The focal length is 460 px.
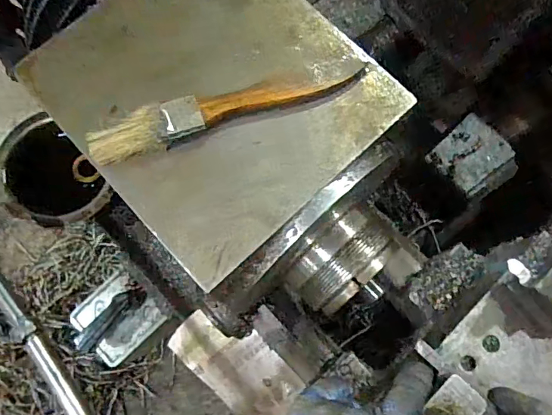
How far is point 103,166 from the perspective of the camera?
242 millimetres

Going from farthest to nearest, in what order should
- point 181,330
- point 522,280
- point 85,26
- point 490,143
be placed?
point 490,143 > point 181,330 > point 522,280 > point 85,26

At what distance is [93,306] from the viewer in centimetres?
58.0

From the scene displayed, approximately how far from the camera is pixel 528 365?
312 millimetres

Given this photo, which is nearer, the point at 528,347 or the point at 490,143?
the point at 528,347

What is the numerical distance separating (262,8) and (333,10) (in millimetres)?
232

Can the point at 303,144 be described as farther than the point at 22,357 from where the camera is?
No

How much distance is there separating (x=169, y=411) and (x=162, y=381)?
0.243 ft

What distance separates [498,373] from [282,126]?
8.62 inches

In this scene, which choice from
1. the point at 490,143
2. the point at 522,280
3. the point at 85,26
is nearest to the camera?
the point at 85,26

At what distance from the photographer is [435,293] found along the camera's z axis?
14.49 inches

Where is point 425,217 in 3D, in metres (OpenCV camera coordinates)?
(0.265, 0.018, 0.821)

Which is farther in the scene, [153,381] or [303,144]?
[153,381]

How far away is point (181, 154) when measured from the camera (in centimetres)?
24.2

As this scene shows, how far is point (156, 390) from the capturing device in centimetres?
117.1

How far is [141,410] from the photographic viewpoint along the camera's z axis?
116.4 cm

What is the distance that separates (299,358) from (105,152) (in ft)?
0.771

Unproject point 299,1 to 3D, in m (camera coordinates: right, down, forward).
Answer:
(0.013, -0.119, 0.270)

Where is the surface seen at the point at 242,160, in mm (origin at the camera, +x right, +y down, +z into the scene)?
(-18, -24, 244)

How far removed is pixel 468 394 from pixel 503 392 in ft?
0.107

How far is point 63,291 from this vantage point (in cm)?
112.6

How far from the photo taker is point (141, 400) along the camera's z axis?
3.828 ft

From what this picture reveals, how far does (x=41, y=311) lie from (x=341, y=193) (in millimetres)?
1088
